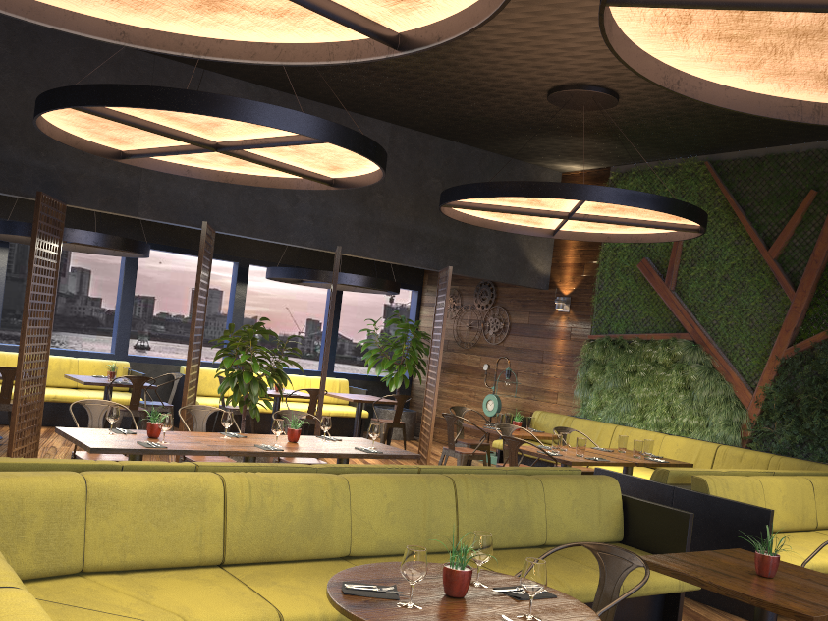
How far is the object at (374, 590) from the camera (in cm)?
318.6
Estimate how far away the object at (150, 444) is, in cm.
604.5
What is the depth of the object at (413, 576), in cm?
305.8
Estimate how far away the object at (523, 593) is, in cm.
338.7
